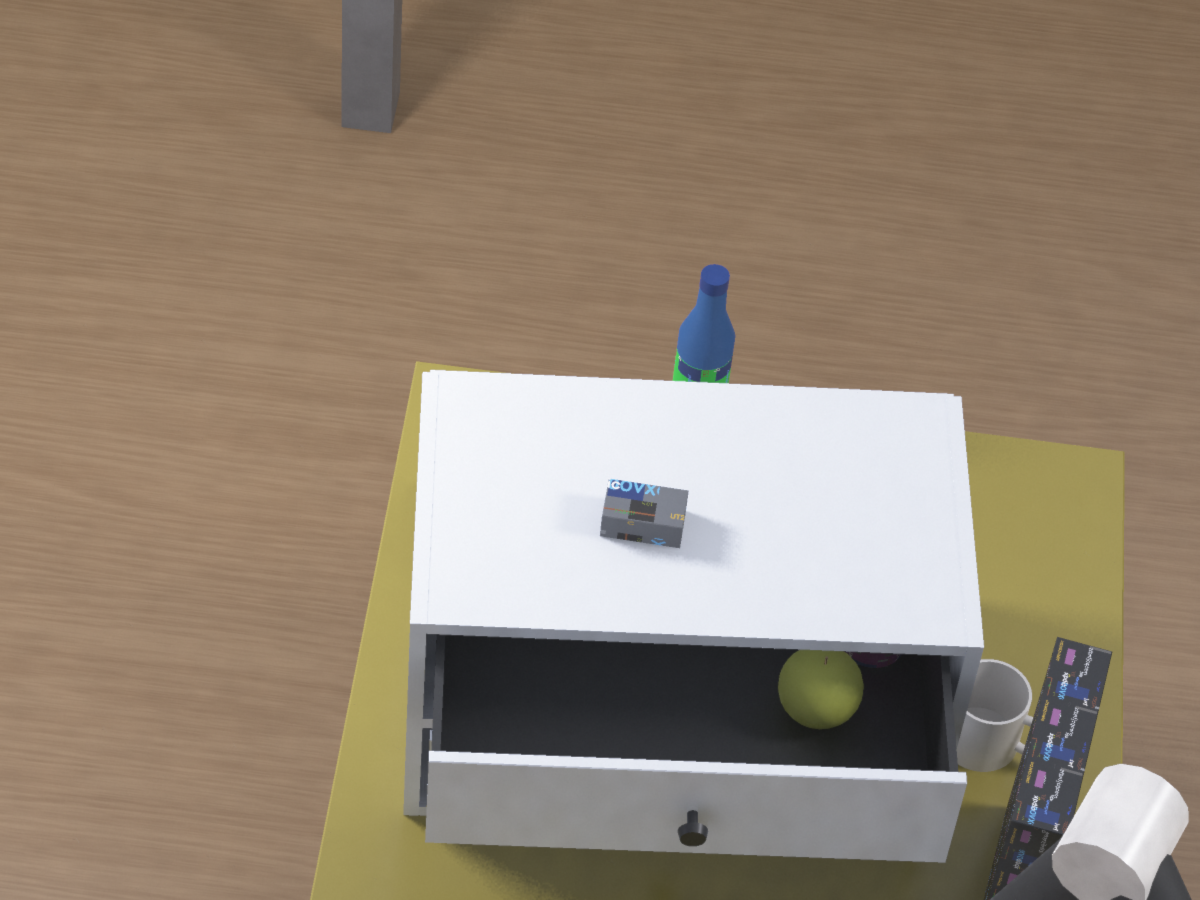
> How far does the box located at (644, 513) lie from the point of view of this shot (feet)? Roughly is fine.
10 ft
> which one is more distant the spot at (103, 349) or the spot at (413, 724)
the spot at (103, 349)
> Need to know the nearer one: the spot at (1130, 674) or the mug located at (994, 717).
the mug located at (994, 717)
